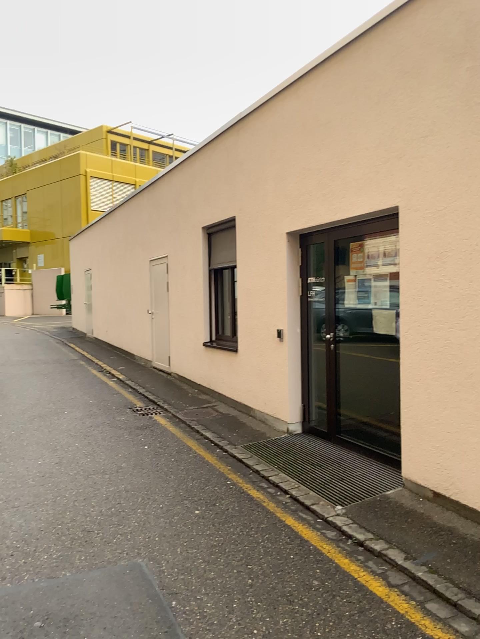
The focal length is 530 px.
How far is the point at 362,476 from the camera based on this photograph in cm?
433

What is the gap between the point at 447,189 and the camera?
3.69 m

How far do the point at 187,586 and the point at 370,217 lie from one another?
3222mm

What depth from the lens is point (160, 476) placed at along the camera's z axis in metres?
4.52

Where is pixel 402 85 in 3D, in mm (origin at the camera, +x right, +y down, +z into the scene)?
(1251, -1744, 4059)

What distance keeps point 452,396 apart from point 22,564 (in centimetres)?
293

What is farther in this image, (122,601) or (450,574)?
(450,574)

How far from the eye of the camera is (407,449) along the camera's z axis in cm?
403

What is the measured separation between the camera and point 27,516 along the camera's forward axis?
3.60 metres

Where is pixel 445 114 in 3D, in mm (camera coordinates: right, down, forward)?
(1434, -1378, 3693)

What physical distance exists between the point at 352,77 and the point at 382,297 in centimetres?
193

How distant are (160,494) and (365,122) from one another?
3477mm

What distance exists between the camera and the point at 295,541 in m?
3.38

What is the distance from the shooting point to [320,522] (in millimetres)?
3646

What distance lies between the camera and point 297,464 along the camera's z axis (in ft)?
15.6

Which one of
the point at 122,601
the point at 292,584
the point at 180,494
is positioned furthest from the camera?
the point at 180,494

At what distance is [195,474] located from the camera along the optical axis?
4.58 m

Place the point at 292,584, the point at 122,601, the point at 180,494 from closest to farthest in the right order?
the point at 122,601, the point at 292,584, the point at 180,494

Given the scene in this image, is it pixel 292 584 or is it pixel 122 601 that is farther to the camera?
pixel 292 584

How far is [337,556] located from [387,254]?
250 centimetres

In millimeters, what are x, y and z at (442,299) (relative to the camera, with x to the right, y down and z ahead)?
(1443, -92, 3762)

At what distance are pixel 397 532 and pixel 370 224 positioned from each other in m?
2.57
